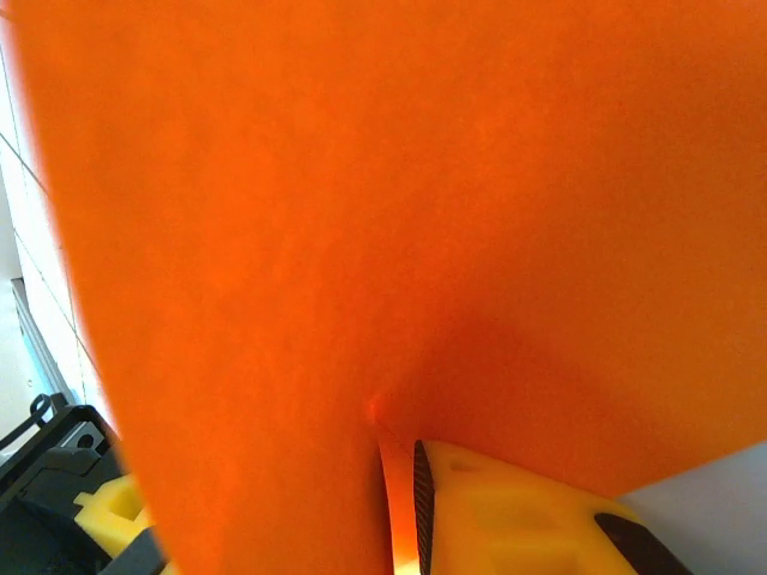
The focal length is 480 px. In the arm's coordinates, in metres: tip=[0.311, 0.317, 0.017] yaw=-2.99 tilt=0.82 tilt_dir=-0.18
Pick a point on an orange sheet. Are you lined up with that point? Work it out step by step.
Orange sheet: at (470, 224)
Where the gripper would land if lowered straight down: (407, 459)
Gap right in the picture ≈ 0.011 m
Gap up in the picture ≈ 0.047 m
Picture right, in the arm's axes = (cos(yaw), sin(yaw)) = (cos(-2.99), sin(-2.99)) = (-0.989, -0.151)
Picture up, in the arm's axes = (-sin(yaw), cos(yaw)) = (0.151, -0.989)
Move = gap right * picture right + gap up * picture up = 0.011 * (-0.989, -0.151) + 0.047 * (0.151, -0.989) = (-0.004, -0.048) m
Target = tip + move = (0.311, 0.317) + (-0.004, -0.048) = (0.307, 0.269) m
Distance to move = sqrt((-0.004)^2 + (-0.048)^2) = 0.048 m
Lined up (within 0.02 m)? 0.048 >= 0.02, so no
